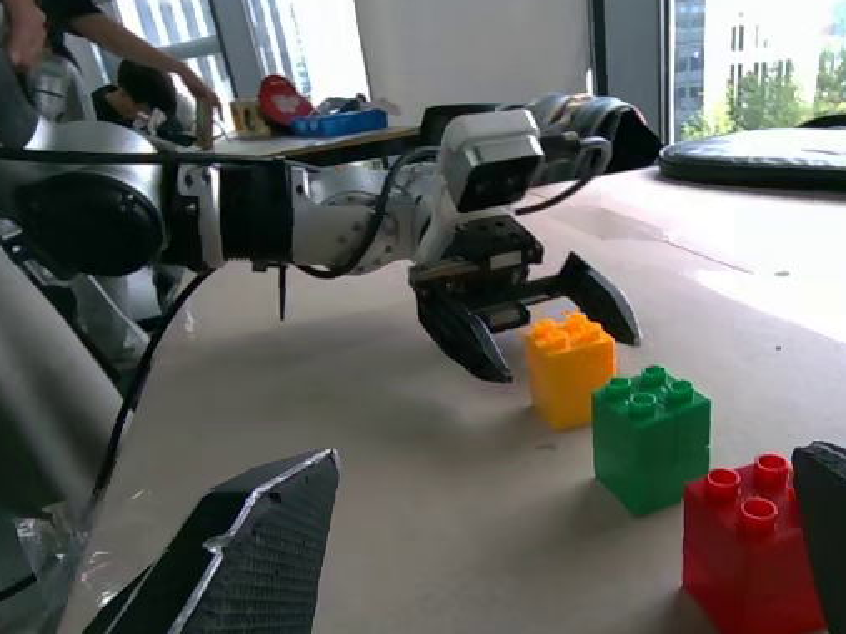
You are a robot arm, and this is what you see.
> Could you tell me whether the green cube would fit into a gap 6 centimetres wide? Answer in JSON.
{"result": true}
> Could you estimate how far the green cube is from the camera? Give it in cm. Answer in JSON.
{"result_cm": 21.5}
